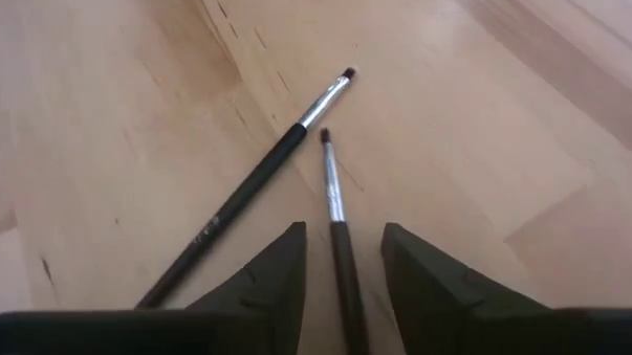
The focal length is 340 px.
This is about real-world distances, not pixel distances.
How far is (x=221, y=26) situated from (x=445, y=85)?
0.10 metres

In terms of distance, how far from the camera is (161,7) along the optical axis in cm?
16.2

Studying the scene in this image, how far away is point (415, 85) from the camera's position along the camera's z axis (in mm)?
134

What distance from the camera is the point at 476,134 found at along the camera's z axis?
0.12 meters

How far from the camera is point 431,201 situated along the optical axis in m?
0.11

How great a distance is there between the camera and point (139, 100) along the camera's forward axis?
0.14m

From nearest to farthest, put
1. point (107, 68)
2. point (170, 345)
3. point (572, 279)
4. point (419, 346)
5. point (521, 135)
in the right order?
point (170, 345) → point (419, 346) → point (572, 279) → point (521, 135) → point (107, 68)

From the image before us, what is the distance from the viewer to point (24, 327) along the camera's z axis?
0.111ft

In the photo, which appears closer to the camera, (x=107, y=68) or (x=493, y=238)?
(x=493, y=238)

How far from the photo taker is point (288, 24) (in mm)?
153

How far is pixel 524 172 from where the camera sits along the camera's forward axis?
0.12 m

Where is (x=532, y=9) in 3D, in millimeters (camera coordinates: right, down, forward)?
(93, -72, 146)

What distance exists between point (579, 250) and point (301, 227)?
0.09 m

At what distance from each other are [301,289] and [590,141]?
0.12 metres

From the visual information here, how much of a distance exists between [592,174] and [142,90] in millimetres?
174

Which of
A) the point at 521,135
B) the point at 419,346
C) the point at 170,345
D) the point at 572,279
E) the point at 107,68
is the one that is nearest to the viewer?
the point at 170,345

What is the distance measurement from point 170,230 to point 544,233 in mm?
121

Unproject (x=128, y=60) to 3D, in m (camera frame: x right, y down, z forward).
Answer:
(-0.083, -0.052, 0.149)

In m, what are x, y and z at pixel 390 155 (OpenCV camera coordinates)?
(0.026, -0.008, 0.121)

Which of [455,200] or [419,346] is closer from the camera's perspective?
[419,346]

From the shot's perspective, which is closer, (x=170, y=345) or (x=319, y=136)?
(x=170, y=345)

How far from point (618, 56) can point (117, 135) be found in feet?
0.65

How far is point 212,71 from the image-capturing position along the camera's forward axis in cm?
14.5
